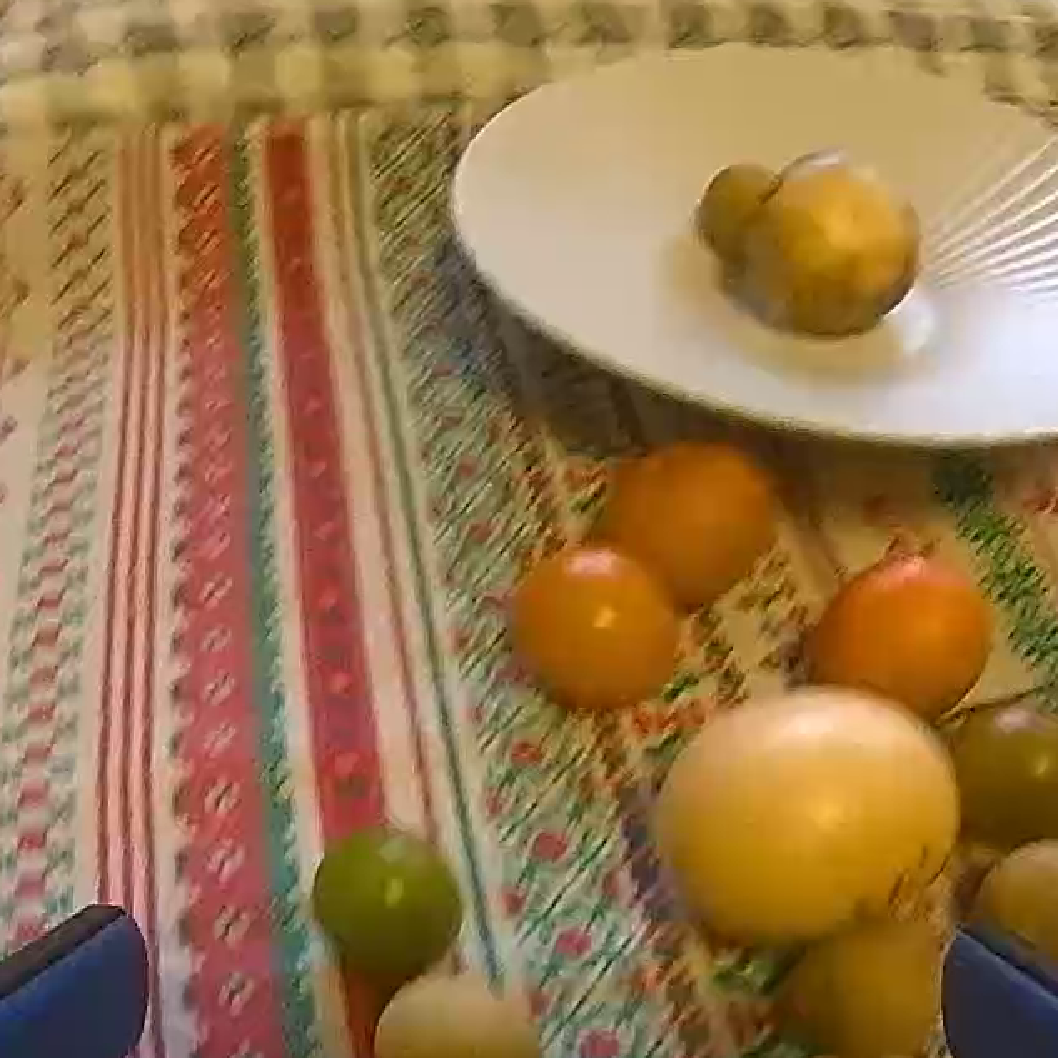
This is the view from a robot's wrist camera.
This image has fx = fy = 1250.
- required jaw opening for the pale yellow fruit @ 810,811 (inches): 2.1
- the green fruit @ 382,886 vs the soft patterned cloth @ 179,488 nearer: green fruit
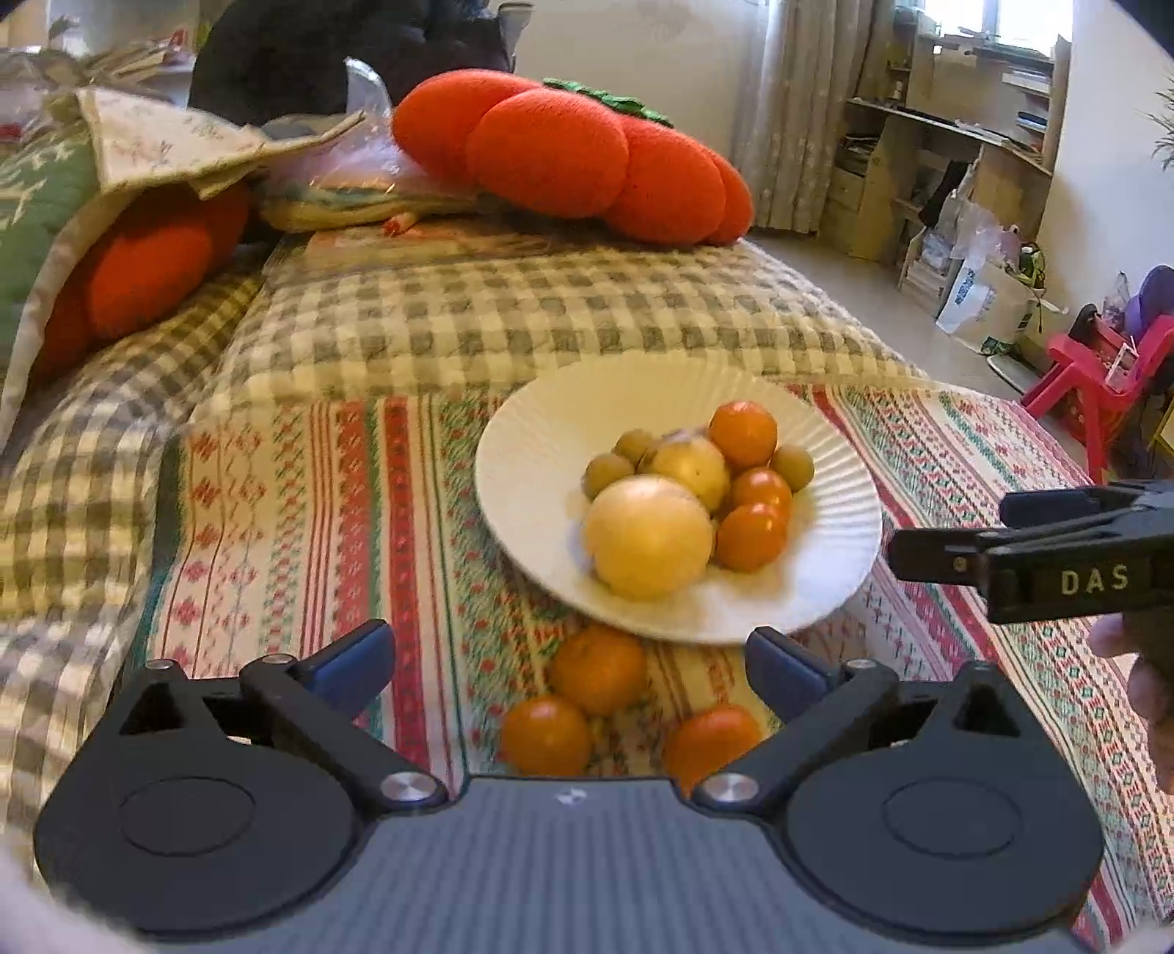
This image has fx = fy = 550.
- the large yellow fruit @ 646,531 vs the white plate @ 536,448 nearer: large yellow fruit
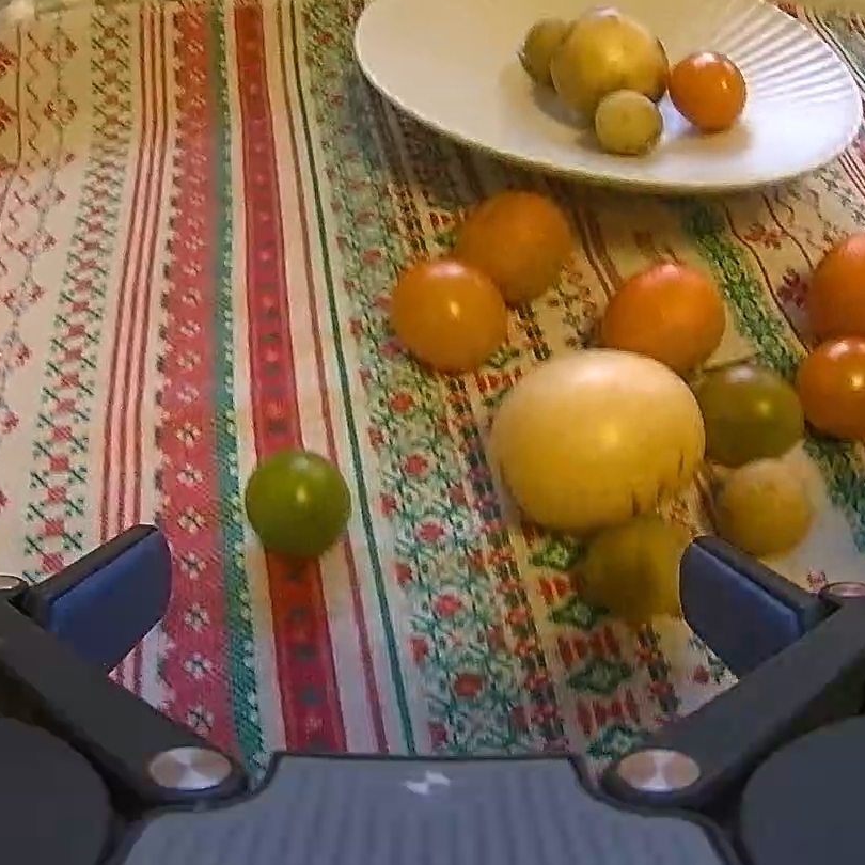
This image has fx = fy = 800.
- the orange fruit @ 517,238 vs the large pale yellow fruit @ 600,436 nearer: large pale yellow fruit
